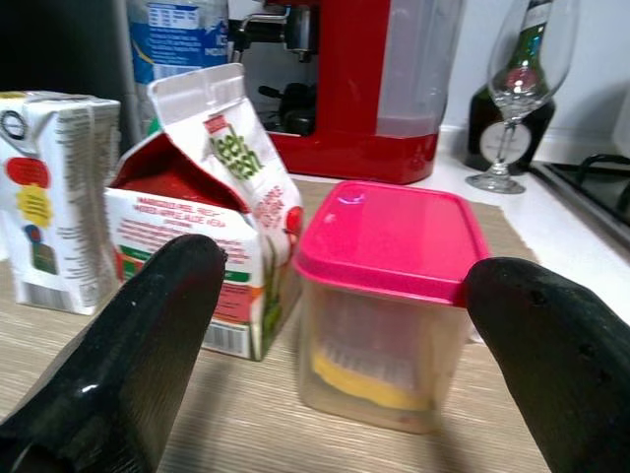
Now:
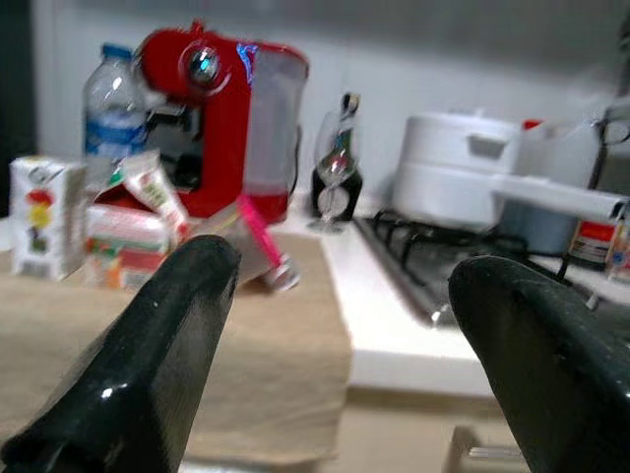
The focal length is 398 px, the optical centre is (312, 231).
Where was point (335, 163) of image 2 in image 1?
[517, 81]
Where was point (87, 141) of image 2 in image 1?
[134, 60]
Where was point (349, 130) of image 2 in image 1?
[542, 25]
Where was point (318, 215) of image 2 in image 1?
[482, 163]
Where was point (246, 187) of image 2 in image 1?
[381, 127]
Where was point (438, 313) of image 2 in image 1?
out of view
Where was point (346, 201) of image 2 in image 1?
[527, 140]
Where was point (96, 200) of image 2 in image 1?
[121, 175]
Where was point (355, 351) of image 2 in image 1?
out of view
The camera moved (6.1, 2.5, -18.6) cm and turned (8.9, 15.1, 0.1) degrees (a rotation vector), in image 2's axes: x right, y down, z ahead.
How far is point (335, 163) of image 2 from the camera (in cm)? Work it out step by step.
In image 1: (517, 81)
Lens distortion: small
Corrected for the turn = (517, 81) rotated by (-8.9, -15.1, -0.1) degrees = (392, 158)
Parallax in x = 392 - 335 = 57 px
Pixels from centre = 392 - 312 = 80 px
Depth = (focal length · move right - pixels from centre · move ahead) / parallax = (398 · 6.1 - 80 · (-18.6)) / 57 = (2427.8 - (-1488)) / 57 = 3915.8 / 57 = 68.7 cm
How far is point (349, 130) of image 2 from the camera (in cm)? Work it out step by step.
In image 1: (542, 25)
Lens distortion: small
Corrected for the turn = (542, 25) rotated by (-8.9, -15.1, -0.1) degrees = (409, 114)
Parallax in x = 409 - 349 = 60 px
Pixels from centre = 409 - 312 = 97 px
Depth = (focal length · move right - pixels from centre · move ahead) / parallax = (398 · 6.1 - 97 · (-18.6)) / 60 = (2427.8 - (-1804.2)) / 60 = 4232 / 60 = 70.5 cm
